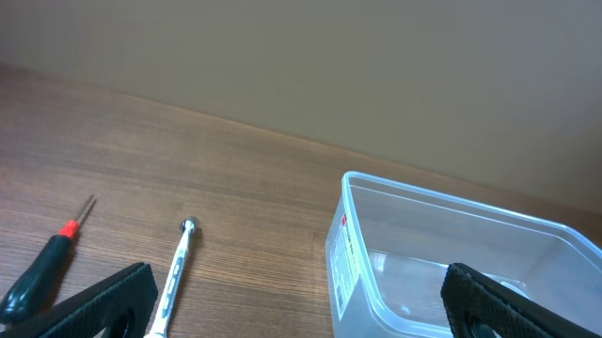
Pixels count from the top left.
The gripper should point straight at the screwdriver. How far must it move in each in-plane direction? Use a full sentence. Getting the TCP in line with the screwdriver takes 193 mm left and 102 mm down.
what depth is the screwdriver at
Use a full sentence. The distance from the camera to the screwdriver comes out to 211 mm.
Compute the distance from the fingertips to the container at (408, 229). Use a full sentence. The container lies roughly 310 mm from the fingertips.
